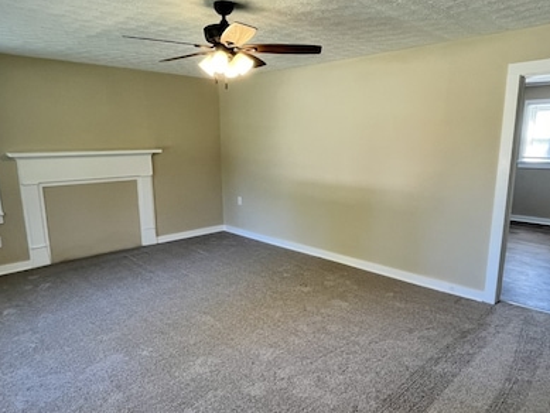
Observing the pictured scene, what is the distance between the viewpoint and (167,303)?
3471 millimetres

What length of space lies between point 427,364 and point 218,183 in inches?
167

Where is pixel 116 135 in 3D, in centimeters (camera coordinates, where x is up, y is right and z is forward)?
(88, -196, 494)

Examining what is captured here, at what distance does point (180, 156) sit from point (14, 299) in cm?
270

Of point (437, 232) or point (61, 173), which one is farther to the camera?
point (61, 173)

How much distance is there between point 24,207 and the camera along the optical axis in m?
4.35

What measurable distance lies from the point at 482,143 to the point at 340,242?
1910 millimetres

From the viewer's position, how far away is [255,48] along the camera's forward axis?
254 cm

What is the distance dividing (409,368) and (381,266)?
71.9 inches

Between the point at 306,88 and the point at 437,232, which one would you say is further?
the point at 306,88

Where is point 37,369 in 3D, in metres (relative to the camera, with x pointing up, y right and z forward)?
(-1.05, -1.51, 2.50)

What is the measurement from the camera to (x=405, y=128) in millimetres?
3781

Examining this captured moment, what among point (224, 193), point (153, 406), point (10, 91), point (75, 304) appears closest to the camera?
point (153, 406)

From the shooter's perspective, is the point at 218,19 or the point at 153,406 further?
the point at 218,19

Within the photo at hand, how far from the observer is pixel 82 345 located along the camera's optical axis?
2779 mm

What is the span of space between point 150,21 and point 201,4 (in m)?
0.58

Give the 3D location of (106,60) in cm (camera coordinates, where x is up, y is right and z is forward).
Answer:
(160, -184, 441)

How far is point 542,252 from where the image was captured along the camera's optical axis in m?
4.82

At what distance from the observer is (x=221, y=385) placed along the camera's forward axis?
7.57ft

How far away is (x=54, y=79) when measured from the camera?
441cm

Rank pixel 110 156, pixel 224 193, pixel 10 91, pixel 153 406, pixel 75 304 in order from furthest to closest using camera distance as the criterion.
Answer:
pixel 224 193 → pixel 110 156 → pixel 10 91 → pixel 75 304 → pixel 153 406

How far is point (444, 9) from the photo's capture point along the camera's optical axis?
257 centimetres

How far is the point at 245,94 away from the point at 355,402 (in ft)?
14.1
